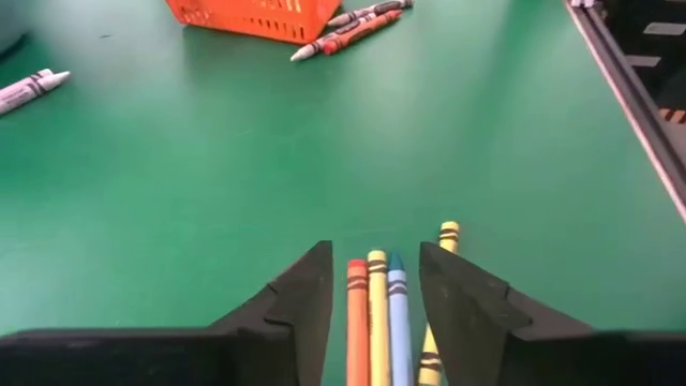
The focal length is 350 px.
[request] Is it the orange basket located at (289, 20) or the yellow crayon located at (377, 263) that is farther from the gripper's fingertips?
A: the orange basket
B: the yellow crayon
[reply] A: the orange basket
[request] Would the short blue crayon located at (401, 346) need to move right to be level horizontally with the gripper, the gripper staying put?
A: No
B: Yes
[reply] A: No
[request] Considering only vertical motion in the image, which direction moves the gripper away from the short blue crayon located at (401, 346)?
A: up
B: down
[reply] A: up
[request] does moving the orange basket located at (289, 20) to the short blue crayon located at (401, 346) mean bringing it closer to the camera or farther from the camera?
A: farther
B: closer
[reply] B: closer
